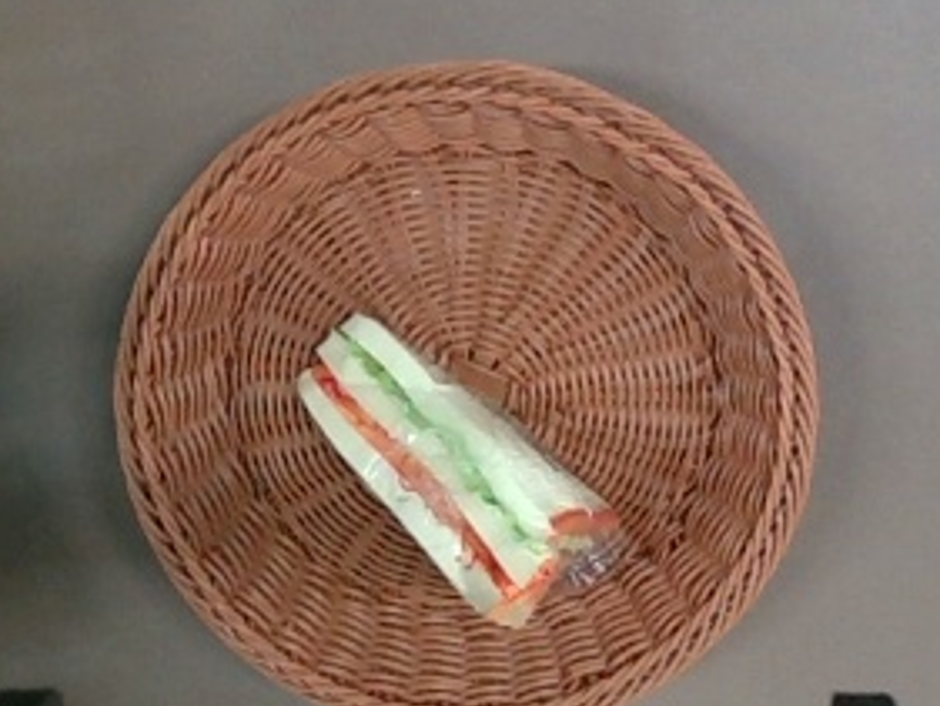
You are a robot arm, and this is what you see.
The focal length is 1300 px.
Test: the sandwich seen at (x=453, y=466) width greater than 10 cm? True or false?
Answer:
False
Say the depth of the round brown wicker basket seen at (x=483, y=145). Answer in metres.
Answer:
Roughly 0.56 m from the viewpoint.
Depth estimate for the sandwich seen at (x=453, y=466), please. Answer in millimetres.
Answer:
It's about 508 mm away.
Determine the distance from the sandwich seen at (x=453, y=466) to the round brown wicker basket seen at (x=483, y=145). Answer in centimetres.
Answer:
Around 14 cm, point to point.
